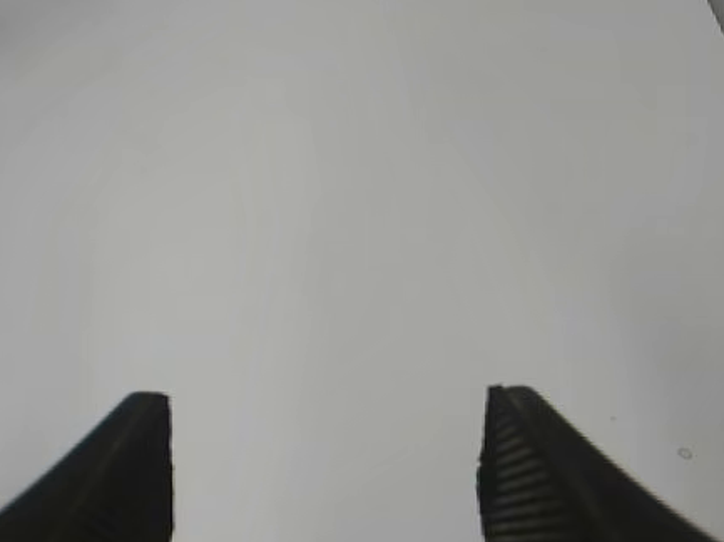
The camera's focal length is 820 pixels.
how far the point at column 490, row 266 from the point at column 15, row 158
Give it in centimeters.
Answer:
26.0 centimeters
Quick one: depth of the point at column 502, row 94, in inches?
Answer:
19.5 inches
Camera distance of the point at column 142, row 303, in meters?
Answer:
0.397 meters
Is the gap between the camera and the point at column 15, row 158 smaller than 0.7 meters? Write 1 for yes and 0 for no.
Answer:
1
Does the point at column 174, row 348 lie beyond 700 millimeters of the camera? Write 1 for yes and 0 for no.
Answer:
0
